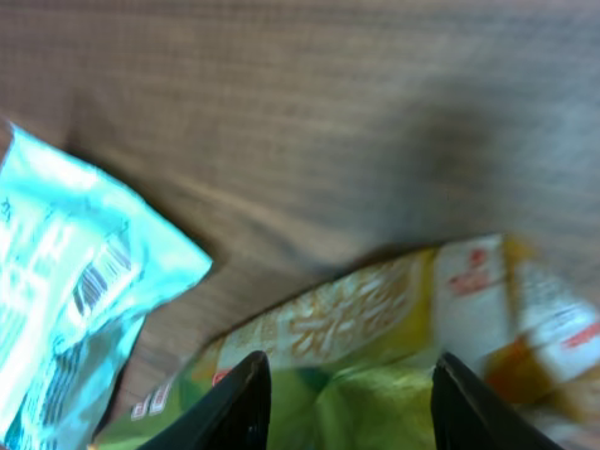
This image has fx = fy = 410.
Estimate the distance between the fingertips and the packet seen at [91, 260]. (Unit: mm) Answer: Approximately 100 mm.
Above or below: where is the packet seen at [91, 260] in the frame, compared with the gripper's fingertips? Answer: Above.
